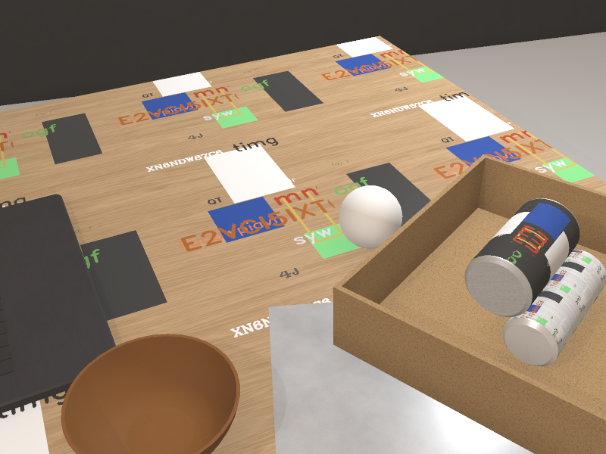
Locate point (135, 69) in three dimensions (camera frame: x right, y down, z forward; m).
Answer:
(-0.685, -0.645, 2.823)

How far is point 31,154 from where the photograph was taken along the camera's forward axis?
1.009 meters

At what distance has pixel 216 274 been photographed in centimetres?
77.6

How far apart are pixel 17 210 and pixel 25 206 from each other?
1.1cm

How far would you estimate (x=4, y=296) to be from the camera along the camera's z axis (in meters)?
0.738

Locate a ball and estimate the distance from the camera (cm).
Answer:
(370, 216), 75.8 cm

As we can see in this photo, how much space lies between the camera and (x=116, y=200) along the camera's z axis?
90.3 cm

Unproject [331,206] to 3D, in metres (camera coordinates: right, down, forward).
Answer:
(0.036, -0.026, 0.879)

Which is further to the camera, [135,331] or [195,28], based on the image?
[195,28]

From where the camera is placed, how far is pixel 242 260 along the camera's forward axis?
79.4cm

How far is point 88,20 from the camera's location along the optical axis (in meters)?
2.672

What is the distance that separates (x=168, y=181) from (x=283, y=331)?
33.3 cm

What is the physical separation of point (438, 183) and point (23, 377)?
553 mm

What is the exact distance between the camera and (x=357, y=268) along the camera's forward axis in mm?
659

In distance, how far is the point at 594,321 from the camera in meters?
0.693

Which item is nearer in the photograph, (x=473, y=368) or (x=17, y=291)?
(x=473, y=368)

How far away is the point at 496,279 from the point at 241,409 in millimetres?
258

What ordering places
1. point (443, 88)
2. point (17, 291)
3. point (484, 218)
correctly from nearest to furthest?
point (17, 291) → point (484, 218) → point (443, 88)
